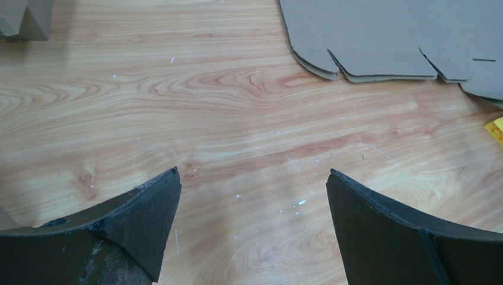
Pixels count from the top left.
1. Work out how far left or right the cardboard at (x=388, y=40) is from the claw.
right 8.5 in
2. remaining gripper advance to the cardboard at (x=388, y=40)?
12.4 in
